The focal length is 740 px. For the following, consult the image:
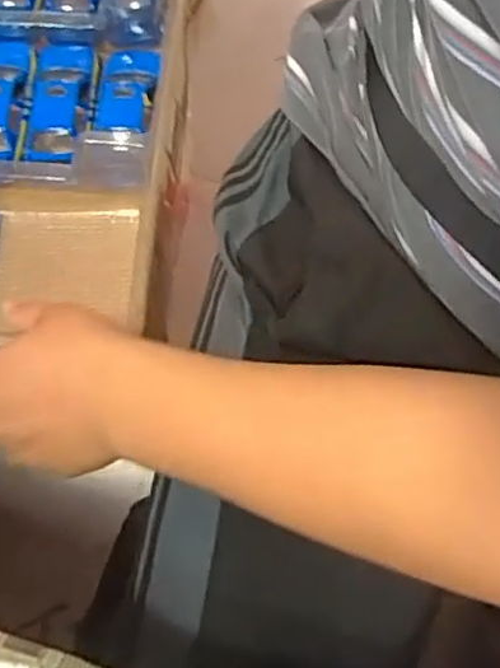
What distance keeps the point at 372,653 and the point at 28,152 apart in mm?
430

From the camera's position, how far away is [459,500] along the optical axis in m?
0.279

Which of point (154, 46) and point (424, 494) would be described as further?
point (154, 46)

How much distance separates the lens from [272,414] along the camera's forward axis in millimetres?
327

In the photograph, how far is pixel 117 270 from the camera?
0.573 m

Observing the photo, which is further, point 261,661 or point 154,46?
point 154,46

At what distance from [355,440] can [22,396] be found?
0.625ft

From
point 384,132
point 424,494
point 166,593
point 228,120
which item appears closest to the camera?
point 424,494

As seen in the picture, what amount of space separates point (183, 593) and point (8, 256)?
30.0cm

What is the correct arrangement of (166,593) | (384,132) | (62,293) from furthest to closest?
(62,293) > (166,593) > (384,132)

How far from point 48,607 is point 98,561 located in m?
0.084

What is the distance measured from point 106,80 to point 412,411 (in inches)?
16.43

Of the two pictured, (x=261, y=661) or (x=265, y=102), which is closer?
(x=261, y=661)

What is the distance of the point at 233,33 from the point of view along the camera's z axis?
974mm

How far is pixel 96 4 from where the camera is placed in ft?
2.001

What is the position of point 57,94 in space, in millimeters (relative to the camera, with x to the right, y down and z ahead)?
(-157, -195, 577)

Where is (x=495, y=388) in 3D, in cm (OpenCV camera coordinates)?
(9.8, 2.0, 30.7)

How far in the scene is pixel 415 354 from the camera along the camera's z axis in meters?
0.351

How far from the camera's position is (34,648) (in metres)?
0.307

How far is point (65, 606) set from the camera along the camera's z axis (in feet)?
3.355

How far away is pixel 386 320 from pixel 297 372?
0.051 metres

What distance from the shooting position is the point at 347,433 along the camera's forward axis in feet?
1.023

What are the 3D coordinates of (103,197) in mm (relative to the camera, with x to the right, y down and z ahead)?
(-119, -112, 589)
